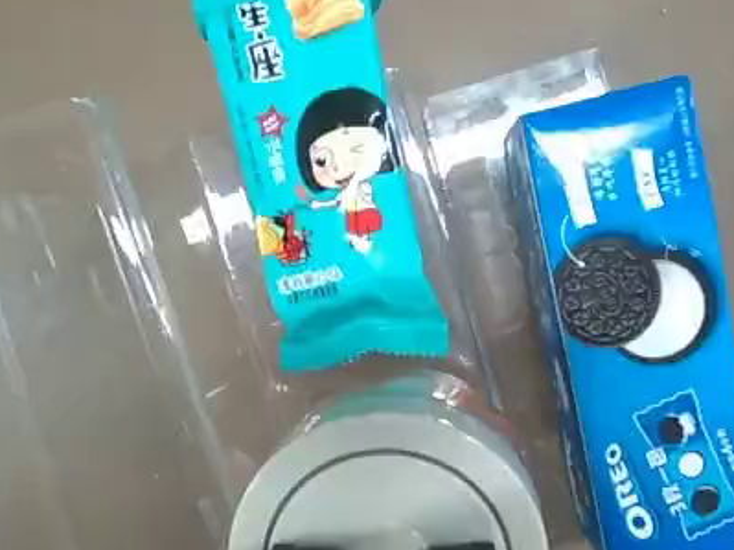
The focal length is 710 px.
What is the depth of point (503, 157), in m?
0.328
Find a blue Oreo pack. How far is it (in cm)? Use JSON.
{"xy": [609, 183], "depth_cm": 24.7}
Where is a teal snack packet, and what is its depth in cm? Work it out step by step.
Location: (286, 21)
Edges: (242, 177), (394, 146)
Size in the image = √((394 − 242)² + (177 − 146)²) = 155 px
True size ≈ 4.5 cm
Depth = focal length × true size / size in the image = 710 × 4.5 / 155 = 20.6 cm
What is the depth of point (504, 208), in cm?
33.2
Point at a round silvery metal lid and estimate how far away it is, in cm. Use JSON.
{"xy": [379, 486], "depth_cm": 16.3}
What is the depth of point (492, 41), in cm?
32.2
